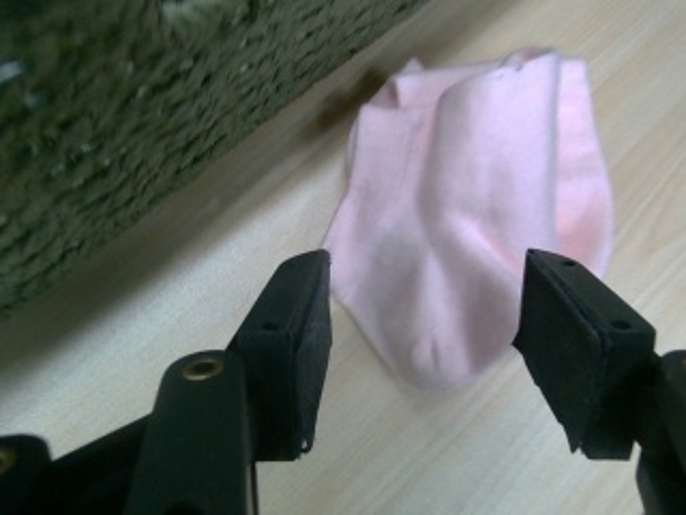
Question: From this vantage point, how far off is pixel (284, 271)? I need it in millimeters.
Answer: About 95mm.

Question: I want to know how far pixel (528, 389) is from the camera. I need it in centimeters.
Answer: About 17.8cm.

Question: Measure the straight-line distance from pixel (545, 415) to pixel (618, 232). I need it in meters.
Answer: About 0.084m.

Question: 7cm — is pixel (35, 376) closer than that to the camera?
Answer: Nope.

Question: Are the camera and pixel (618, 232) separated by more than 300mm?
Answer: Nope.

